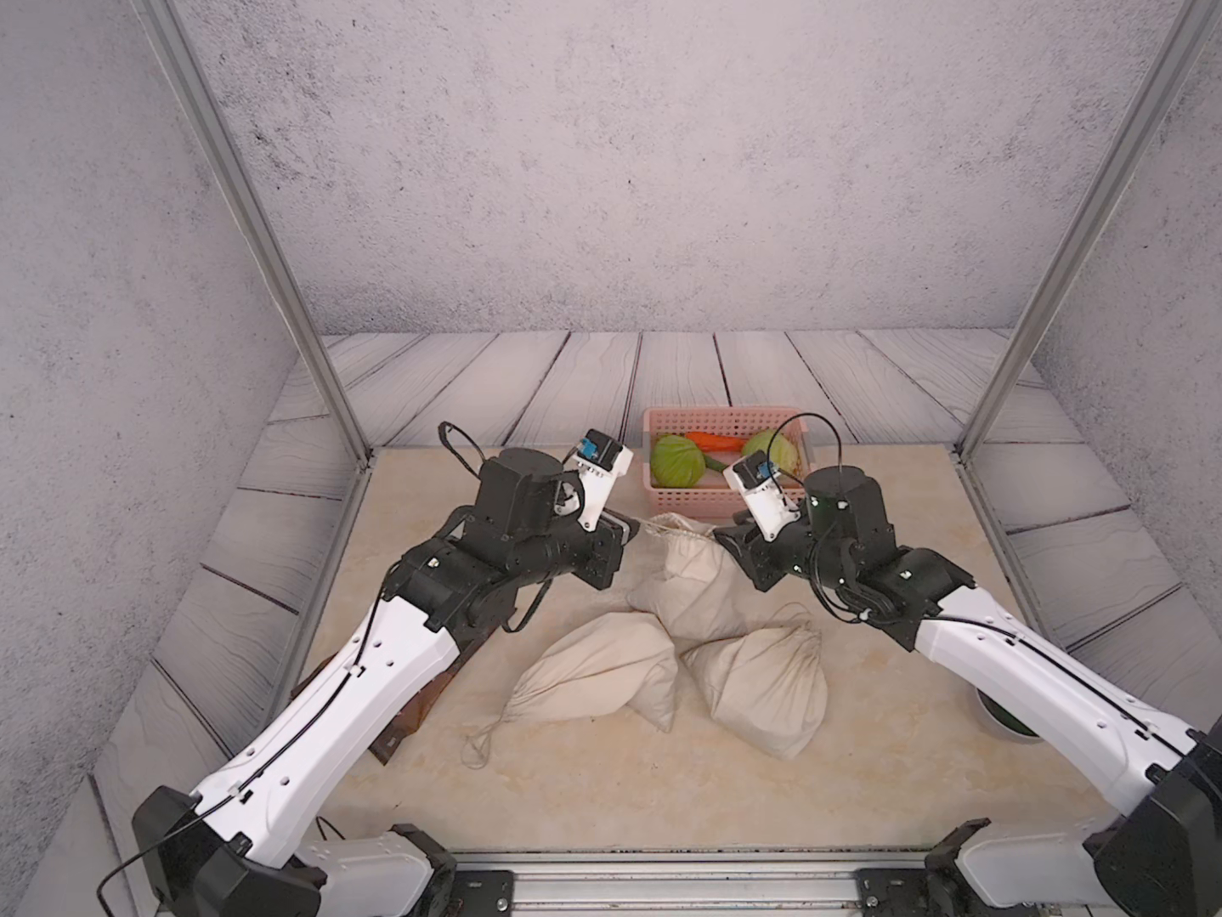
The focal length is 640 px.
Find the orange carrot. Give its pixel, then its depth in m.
(704, 439), 1.231 m
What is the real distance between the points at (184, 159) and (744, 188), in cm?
72.4
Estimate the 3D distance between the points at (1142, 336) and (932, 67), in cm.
44.5
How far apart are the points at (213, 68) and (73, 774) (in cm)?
81.6
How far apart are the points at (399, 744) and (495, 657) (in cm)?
17.2
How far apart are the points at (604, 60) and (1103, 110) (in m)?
0.647
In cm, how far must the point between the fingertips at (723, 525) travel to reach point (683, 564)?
6.9
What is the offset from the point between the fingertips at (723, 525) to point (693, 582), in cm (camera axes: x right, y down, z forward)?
-3.6, 7.2, 1.2
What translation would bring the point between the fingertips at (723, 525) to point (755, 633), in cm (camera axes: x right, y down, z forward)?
5.5, 15.0, 7.8
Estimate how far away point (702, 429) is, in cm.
123.5
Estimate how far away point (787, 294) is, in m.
1.028
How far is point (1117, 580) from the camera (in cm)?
89.9
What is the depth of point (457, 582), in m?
0.492
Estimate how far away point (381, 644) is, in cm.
46.2
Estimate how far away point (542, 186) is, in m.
0.908
